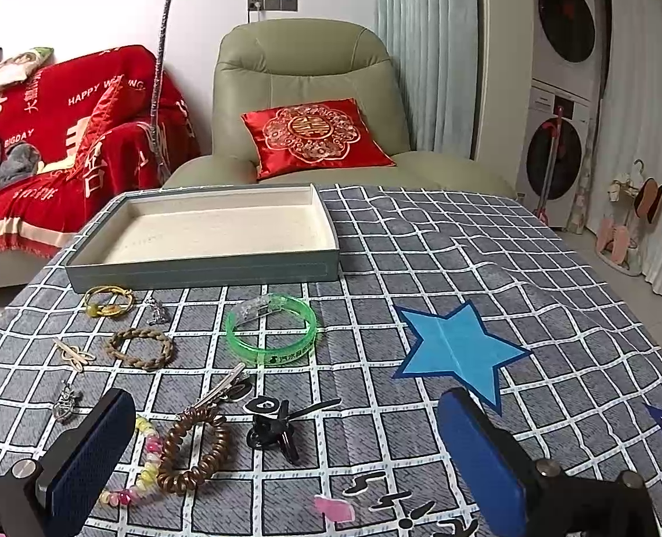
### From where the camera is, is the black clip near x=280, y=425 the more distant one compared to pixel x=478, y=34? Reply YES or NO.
NO

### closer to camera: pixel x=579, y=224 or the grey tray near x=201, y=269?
The grey tray near x=201, y=269

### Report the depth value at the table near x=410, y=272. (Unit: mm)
389 mm

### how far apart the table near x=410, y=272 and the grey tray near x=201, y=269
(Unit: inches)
8.7 in

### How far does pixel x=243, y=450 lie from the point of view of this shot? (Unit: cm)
19.7 cm

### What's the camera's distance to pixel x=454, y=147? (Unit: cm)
129.3 cm

